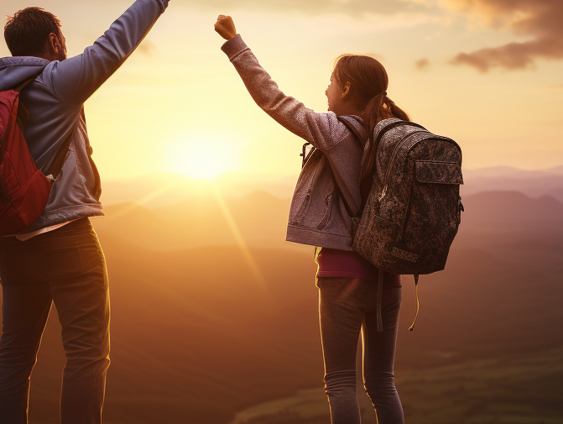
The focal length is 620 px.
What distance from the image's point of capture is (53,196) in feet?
13.9

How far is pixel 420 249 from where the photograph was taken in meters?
4.24

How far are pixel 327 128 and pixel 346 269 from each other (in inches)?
39.6

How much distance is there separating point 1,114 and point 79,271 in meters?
1.25

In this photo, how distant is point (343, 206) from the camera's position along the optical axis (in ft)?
15.0

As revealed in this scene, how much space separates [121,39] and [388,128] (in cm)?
197

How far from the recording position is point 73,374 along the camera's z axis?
14.7 ft

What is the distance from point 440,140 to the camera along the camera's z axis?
4.29 metres

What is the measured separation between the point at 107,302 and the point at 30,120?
57.6 inches

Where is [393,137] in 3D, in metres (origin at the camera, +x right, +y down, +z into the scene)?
(0.76, -0.51, 4.34)

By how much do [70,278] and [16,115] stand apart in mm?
1241

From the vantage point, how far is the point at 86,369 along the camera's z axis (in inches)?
177

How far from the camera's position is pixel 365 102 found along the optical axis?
473 cm

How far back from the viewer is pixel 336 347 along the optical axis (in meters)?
4.43

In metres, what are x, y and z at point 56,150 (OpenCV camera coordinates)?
(-1.60, -0.44, 4.27)

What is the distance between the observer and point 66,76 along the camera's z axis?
409 cm

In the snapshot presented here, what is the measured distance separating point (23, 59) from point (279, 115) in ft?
6.07

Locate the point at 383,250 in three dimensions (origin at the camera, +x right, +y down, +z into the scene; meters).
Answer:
(0.68, 0.26, 4.26)
